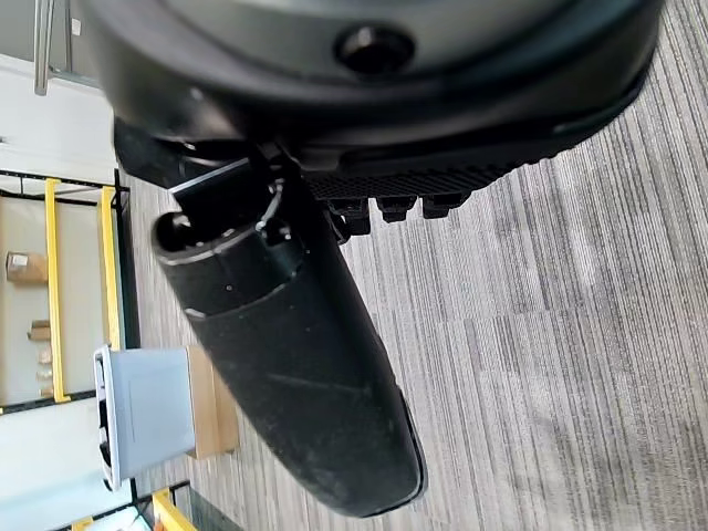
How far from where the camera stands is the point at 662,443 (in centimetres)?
46.2

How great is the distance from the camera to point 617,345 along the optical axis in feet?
1.635

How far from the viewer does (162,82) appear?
0.048 metres

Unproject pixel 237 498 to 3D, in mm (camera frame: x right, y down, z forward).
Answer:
(-499, 974, 1466)

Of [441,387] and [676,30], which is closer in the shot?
[676,30]

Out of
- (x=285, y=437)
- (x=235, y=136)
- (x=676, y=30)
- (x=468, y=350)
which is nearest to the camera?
(x=235, y=136)

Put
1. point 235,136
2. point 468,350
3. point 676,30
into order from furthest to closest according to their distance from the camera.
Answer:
point 468,350 → point 676,30 → point 235,136

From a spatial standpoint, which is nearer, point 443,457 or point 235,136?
point 235,136

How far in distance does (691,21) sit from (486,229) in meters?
0.378

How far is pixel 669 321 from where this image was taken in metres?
0.455

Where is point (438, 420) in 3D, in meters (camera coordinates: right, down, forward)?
(0.188, 0.314, 0.724)

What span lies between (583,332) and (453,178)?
584 mm

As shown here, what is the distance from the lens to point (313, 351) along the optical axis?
69 mm

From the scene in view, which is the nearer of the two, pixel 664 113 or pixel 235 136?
pixel 235 136

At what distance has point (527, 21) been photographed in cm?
4.3

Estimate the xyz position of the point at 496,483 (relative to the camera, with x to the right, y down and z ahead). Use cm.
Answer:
(27.4, 39.5, 63.5)

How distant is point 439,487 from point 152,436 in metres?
1.075

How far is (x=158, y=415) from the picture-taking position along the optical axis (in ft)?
4.178

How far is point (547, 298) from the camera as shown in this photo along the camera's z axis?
56.6 cm

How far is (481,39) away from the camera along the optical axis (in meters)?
0.044

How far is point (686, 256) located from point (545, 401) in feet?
0.966

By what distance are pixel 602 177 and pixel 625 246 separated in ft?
0.357

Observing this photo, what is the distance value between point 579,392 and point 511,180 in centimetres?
36.9
